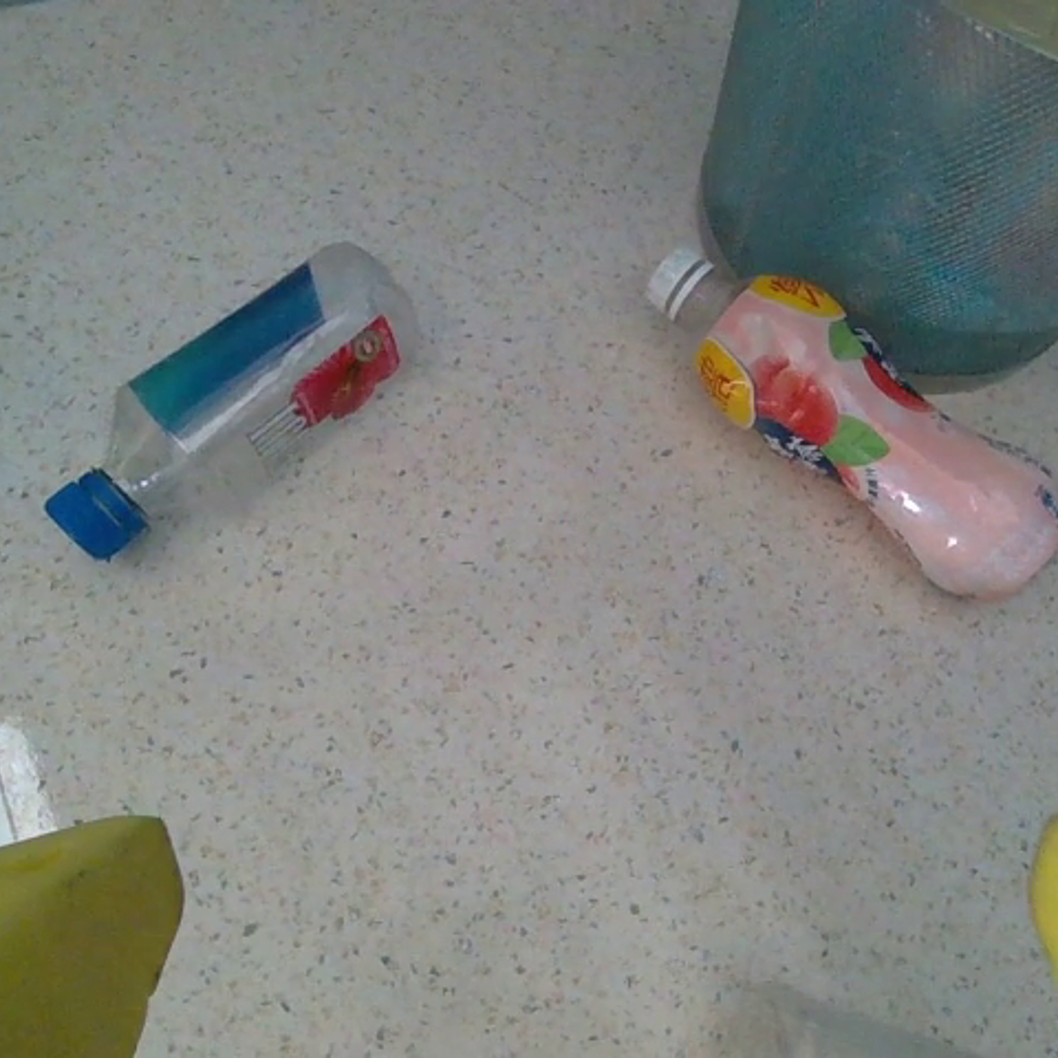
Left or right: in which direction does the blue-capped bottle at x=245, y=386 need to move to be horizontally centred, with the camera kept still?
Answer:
right
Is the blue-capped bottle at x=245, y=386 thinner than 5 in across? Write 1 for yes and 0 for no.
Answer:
1
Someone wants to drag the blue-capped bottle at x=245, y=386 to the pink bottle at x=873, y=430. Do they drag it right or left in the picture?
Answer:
right
